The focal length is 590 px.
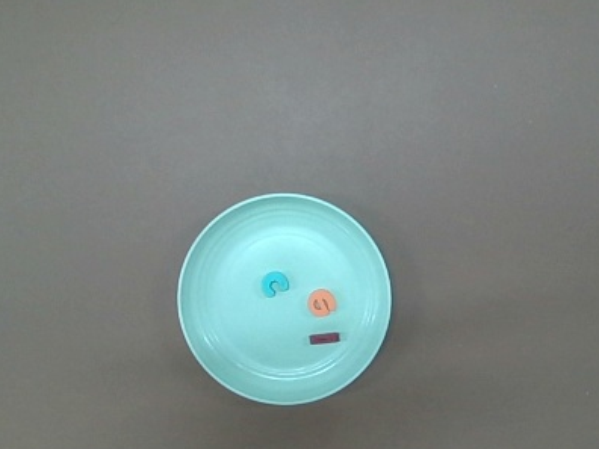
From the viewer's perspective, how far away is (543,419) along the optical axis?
0.560 m

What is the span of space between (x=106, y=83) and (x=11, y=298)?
0.226 meters

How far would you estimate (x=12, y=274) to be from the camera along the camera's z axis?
22.32 inches

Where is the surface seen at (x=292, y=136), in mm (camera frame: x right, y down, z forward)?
(-6, -82, 557)

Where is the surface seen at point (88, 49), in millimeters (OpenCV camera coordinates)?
(-197, -163, 559)

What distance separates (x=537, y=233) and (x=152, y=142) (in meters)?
0.376

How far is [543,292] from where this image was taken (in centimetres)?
55.6

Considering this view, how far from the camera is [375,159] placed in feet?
1.825

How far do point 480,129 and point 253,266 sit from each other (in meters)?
0.250

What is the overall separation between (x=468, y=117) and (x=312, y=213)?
173 millimetres

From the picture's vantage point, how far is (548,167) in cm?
55.3

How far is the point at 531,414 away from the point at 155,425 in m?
0.371

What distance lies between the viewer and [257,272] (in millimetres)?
556

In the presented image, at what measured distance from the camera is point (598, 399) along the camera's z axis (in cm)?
55.8

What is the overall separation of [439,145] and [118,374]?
379 mm

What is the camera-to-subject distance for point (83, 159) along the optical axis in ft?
1.844

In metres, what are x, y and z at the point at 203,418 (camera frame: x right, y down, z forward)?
(-0.094, 0.190, 0.567)

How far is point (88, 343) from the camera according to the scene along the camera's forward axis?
568 millimetres
